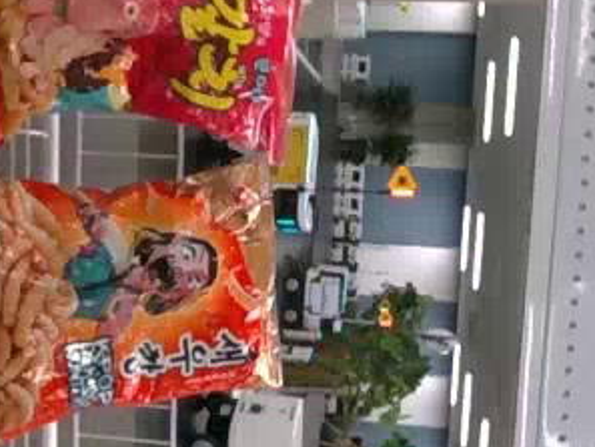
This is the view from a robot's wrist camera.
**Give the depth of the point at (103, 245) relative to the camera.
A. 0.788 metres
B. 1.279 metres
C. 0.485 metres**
C

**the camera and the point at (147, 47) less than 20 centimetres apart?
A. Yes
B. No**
B

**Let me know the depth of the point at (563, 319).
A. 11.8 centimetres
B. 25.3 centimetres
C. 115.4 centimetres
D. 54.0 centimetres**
D

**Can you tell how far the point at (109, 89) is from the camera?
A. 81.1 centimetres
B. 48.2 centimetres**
B

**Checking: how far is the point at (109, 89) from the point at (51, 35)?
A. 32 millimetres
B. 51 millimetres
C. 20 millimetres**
B

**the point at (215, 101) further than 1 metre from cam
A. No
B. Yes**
A

